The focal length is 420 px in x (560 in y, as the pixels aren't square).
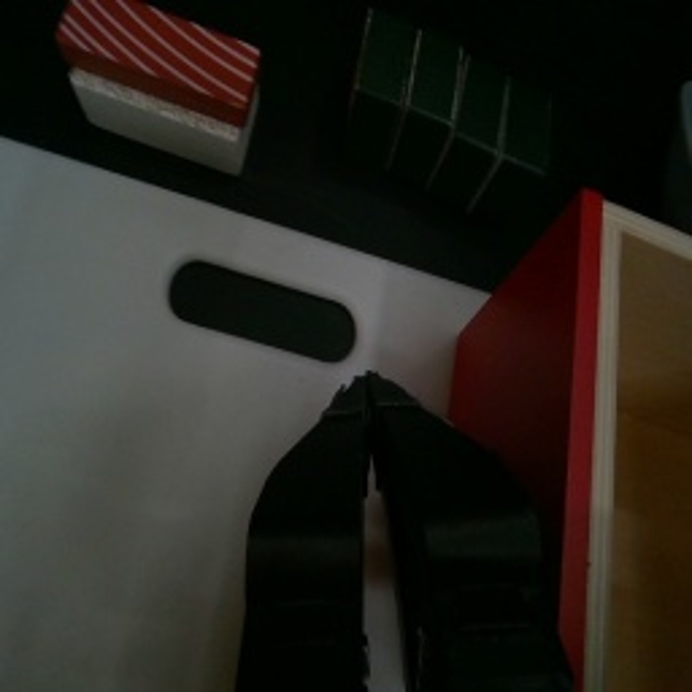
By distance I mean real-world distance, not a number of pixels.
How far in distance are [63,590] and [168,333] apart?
0.307ft

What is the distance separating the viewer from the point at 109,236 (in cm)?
21.6

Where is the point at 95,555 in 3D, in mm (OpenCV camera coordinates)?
(-107, 68, 181)

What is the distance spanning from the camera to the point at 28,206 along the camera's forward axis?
0.212 metres

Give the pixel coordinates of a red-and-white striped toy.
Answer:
(163, 68)

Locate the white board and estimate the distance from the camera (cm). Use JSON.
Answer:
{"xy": [152, 447], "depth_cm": 19.6}

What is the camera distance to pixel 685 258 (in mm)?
134

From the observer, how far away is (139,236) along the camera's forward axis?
21.8cm

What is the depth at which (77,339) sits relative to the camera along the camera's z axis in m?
0.201

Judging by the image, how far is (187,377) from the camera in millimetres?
206

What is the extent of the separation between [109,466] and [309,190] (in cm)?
14.8

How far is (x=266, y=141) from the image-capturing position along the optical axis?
0.246 metres

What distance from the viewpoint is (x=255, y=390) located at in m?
0.210

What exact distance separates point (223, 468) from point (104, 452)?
54 mm

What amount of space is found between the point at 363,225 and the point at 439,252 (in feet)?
0.150

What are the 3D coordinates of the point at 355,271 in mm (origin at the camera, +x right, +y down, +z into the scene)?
(7, -31, 232)
